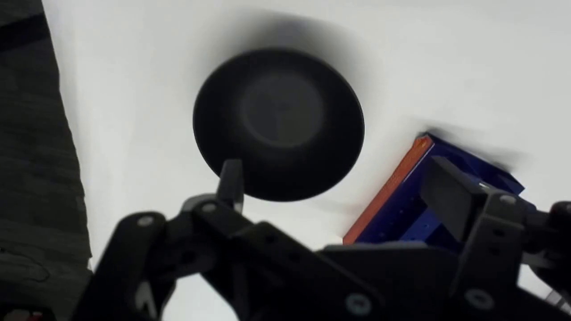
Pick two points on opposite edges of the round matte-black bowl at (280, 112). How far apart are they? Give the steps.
True size ≈ 17.8 cm
Edge pixels: (208, 77), (350, 169)
Size in pixels = √((350 − 208)² + (169 − 77)²) = 169 px
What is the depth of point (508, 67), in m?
0.355
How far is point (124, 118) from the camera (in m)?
0.417
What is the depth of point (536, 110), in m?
0.375
